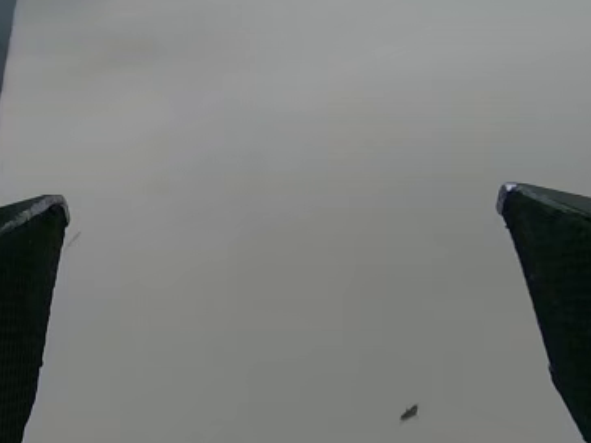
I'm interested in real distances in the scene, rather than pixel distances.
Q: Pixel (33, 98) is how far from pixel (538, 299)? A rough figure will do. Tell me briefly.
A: About 30 centimetres, straight-line.
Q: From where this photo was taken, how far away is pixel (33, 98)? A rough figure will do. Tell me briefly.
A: Approximately 33 centimetres.
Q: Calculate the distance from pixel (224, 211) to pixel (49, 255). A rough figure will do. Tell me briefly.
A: That's roughly 19 centimetres.
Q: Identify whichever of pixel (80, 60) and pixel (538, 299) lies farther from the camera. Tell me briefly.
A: It would be pixel (80, 60).
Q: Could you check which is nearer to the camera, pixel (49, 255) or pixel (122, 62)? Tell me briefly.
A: Pretty sure it's pixel (49, 255).
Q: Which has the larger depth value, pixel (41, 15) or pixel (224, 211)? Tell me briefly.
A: Pixel (41, 15) is farther.
